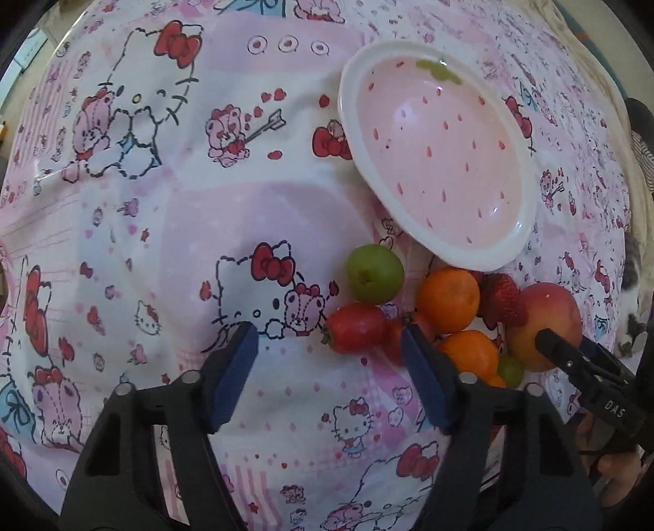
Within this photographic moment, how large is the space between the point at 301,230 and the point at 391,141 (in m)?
0.097

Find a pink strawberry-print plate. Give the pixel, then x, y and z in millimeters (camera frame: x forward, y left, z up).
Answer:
(348, 123), at (127, -11, 79)

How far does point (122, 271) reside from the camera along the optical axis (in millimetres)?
98

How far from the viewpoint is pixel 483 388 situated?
65 millimetres

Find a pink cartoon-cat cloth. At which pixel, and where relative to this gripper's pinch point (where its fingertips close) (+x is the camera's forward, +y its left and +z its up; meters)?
(204, 204), offset (-0.016, 0.062, 0.064)

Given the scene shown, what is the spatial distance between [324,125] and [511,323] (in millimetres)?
205

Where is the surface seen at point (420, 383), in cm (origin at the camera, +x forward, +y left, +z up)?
(8.5, -3.6, -4.7)

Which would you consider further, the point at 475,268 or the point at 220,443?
the point at 475,268

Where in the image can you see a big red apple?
[548,315]

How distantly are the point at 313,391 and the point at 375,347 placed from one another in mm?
47

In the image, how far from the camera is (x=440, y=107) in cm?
17.7

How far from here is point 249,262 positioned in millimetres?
119

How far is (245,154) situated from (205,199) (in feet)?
0.130

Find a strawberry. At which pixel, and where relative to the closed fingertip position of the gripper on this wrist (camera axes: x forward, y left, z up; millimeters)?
(501, 300), offset (24, -130, 6)

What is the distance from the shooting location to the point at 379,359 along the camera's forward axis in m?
0.144

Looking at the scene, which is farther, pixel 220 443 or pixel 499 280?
pixel 499 280

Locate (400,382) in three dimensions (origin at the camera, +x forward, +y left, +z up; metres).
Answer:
(0.138, -0.045, -0.074)

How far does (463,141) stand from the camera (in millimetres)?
181

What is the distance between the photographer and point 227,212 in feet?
0.378

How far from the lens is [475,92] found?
172 millimetres

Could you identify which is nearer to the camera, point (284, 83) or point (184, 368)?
point (184, 368)

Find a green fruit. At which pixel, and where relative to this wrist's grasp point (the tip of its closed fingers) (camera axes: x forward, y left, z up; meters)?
[375, 274], offset (-0.007, -0.024, 0.029)
